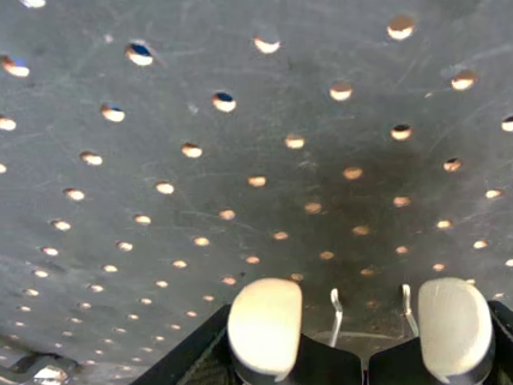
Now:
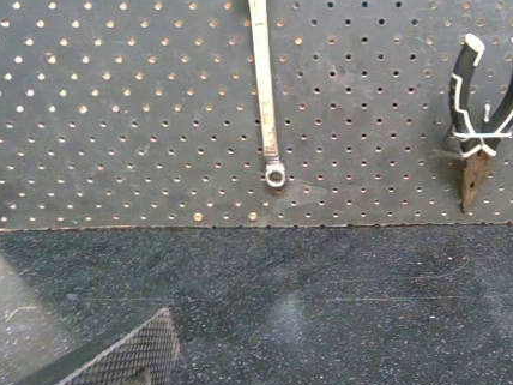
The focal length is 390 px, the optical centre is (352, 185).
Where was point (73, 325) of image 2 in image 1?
out of view
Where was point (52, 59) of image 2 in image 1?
out of view
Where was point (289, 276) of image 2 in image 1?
out of view
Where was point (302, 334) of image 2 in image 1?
out of view
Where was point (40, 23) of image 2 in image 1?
out of view
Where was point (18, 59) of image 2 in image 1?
out of view
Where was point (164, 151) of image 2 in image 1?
out of view
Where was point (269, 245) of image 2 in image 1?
out of view
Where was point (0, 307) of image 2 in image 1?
out of view
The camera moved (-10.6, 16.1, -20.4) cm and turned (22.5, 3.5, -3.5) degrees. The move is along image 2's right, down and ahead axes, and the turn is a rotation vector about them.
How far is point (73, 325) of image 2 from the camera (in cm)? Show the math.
In image 1: out of view, so can't triangulate
Depth by eye ≈ 27.6 cm
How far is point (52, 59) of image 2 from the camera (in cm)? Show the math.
In image 1: out of view, so can't triangulate
Depth by eye ≈ 30.7 cm
